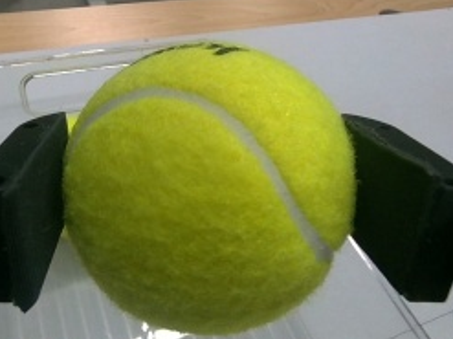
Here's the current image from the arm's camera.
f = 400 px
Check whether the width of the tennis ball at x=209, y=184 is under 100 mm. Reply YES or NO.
YES.

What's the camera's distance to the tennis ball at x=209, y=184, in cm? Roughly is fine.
8

